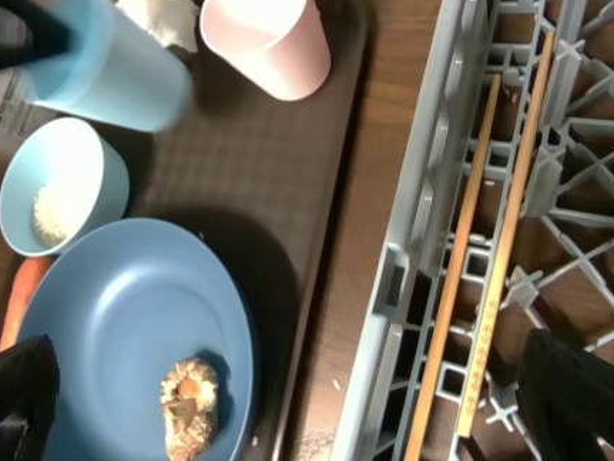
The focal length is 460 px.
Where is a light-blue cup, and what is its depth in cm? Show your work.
Pixel: (116, 82)
Edges: (92, 118), (132, 22)
Apparent size = sqrt((132 - 92)**2 + (118 - 22)**2) = 104 px
True size ~ 6.4 cm
Depth = focal length * true size / apparent size = 460 * 6.4 / 104 = 28.3 cm
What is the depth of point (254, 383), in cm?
26.6
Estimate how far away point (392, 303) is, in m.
0.210
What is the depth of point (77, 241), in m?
0.342
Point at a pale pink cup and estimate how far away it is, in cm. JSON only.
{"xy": [262, 30], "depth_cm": 33.6}
